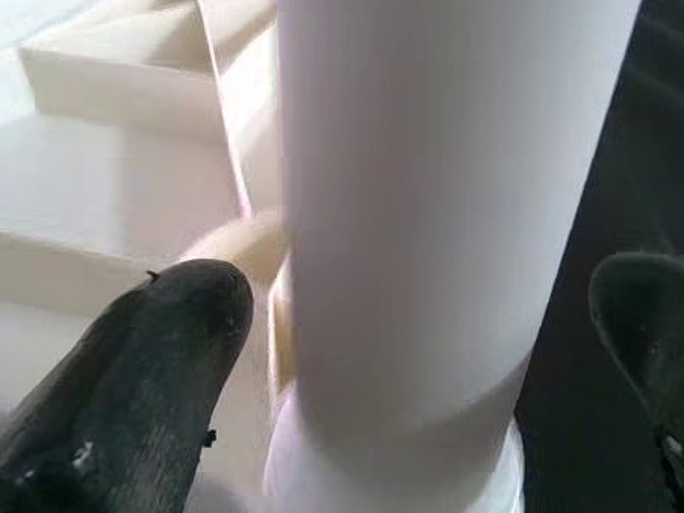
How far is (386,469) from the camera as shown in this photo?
8.9cm

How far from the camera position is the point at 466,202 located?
0.060m

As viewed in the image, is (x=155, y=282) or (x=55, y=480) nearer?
(x=55, y=480)

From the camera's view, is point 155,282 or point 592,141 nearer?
point 592,141

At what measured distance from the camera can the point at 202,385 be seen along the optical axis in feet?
0.255

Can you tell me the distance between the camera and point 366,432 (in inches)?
3.41

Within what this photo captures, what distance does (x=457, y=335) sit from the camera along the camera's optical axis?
7.1cm

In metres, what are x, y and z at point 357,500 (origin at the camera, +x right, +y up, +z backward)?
(0.003, -0.037, -0.094)

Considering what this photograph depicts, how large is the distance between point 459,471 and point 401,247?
4.1 cm

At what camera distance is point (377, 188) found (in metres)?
0.061

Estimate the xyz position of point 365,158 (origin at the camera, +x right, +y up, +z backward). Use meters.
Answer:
(0.002, 0.010, -0.059)

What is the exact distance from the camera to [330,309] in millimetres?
78

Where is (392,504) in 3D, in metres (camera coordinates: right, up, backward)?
(0.008, -0.037, -0.094)

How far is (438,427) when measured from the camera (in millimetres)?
81

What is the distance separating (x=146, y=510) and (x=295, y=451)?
38 millimetres

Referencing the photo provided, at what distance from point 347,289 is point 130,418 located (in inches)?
1.06

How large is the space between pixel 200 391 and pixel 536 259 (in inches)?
1.71

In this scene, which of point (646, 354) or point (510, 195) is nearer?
point (510, 195)

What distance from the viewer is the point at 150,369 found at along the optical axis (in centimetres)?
7.2
